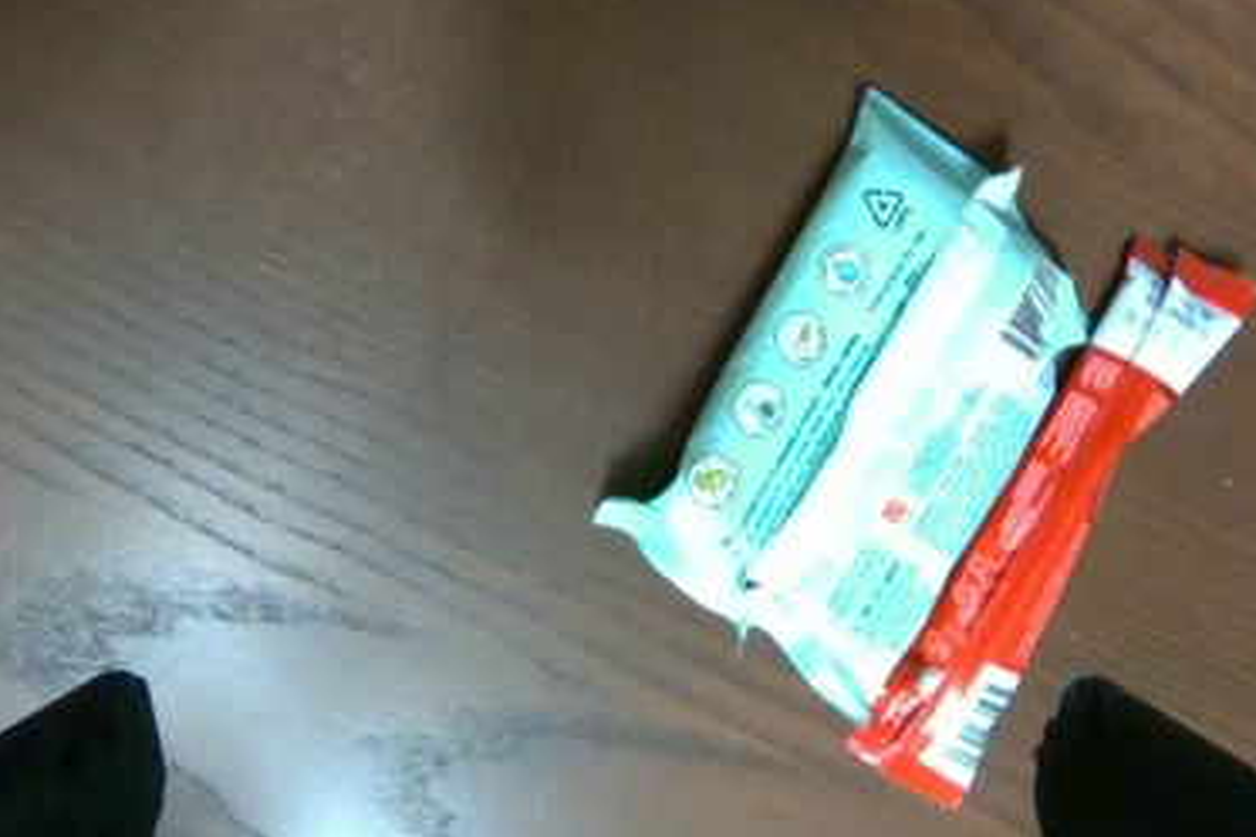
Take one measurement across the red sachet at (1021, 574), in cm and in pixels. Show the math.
Physical size ≈ 15.6 cm
Endpoints: (904, 783), (1203, 254)
Size in the image = sqrt((1203 - 904)^2 + (783 - 254)^2) = 608 px
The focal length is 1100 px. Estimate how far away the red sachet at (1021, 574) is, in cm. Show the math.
Distance = focal length * physical size / size in the image = 1100 * 15.6 / 608 = 28.2 cm
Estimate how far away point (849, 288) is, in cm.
25.4
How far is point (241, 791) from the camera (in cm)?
27.0
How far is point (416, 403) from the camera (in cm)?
26.5
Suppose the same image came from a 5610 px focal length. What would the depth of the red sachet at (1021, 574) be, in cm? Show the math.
Distance = focal length * physical size / size in the image = 5610 * 15.6 / 608 = 143.9 cm
